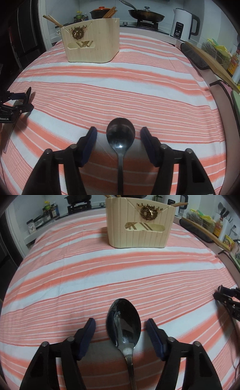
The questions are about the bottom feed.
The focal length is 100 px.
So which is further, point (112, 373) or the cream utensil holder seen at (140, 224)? cream utensil holder seen at (140, 224)
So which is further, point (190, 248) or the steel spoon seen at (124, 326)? point (190, 248)
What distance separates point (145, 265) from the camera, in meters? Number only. 0.171
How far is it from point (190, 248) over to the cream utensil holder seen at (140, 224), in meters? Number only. 0.206
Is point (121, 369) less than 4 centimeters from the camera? No.
